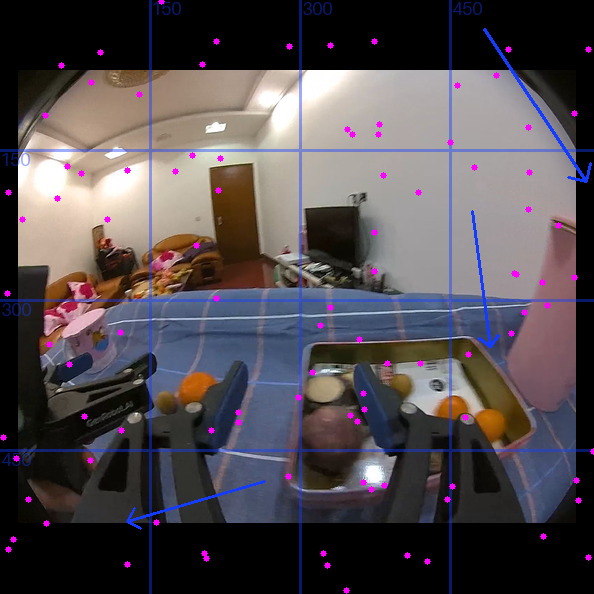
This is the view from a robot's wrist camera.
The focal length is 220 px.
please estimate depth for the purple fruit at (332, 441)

11.5 centimetres

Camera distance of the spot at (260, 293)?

30.4 centimetres

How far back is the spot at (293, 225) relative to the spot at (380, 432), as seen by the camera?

260.9 centimetres

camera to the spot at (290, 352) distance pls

25.6 centimetres

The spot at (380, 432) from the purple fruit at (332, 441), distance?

5.5 centimetres

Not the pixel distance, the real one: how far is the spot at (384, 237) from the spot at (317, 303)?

129.8 centimetres

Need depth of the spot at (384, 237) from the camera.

133.8 centimetres

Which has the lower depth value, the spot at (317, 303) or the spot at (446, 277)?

The spot at (317, 303)

